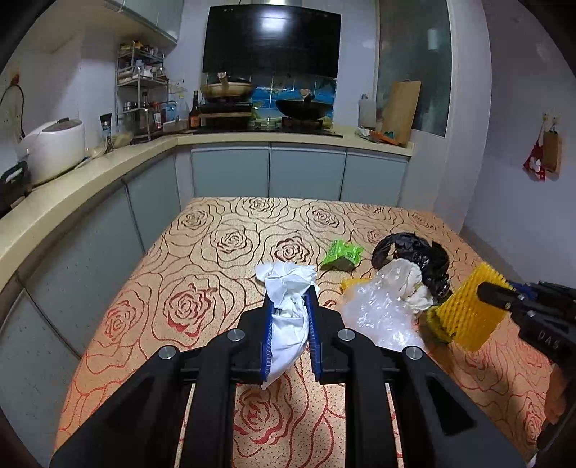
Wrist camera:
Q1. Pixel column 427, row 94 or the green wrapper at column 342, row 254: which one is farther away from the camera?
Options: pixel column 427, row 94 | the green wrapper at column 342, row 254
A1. pixel column 427, row 94

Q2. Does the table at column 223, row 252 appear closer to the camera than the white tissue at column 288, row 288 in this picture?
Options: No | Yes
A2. No

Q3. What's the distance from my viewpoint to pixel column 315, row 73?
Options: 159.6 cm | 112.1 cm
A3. 112.1 cm

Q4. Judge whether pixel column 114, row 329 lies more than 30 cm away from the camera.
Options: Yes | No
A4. No

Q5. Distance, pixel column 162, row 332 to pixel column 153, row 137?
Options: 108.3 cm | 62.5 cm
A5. 108.3 cm

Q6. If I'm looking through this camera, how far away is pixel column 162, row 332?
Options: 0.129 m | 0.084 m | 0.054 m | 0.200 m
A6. 0.200 m

